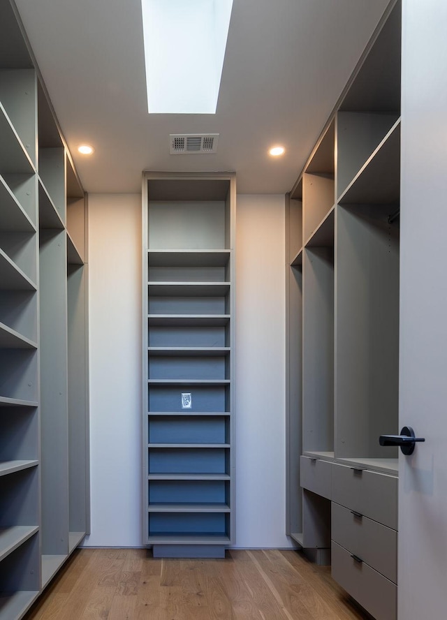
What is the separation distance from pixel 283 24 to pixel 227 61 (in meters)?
0.33

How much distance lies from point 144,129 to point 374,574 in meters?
2.45

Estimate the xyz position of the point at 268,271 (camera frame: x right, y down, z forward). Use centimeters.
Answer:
(33, -28, 420)

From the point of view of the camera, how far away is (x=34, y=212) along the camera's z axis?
2.45m

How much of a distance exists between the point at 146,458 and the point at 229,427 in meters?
0.57

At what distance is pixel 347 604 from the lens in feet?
9.29

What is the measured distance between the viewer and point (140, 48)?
2.42m

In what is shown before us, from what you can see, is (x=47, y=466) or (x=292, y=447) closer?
(x=47, y=466)

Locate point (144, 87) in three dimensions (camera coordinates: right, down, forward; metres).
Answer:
(-0.37, -1.04, 2.72)

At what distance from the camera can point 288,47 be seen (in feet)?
7.93

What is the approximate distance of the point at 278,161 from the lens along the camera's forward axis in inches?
143

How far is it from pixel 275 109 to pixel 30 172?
127cm

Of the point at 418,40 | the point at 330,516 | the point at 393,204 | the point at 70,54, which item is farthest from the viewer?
the point at 330,516

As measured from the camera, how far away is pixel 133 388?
13.3 feet

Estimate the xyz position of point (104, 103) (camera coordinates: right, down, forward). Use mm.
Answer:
(-592, -1026, 2879)

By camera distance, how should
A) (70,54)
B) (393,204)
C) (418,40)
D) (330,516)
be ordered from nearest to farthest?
1. (418,40)
2. (70,54)
3. (393,204)
4. (330,516)

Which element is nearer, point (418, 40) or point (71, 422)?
point (418, 40)

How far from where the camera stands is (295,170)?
3.79 m

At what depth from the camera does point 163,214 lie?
4184 millimetres

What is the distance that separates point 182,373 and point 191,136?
5.37 feet

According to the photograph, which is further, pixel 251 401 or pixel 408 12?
pixel 251 401

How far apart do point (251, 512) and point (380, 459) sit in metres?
1.50

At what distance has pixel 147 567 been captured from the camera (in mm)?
3457
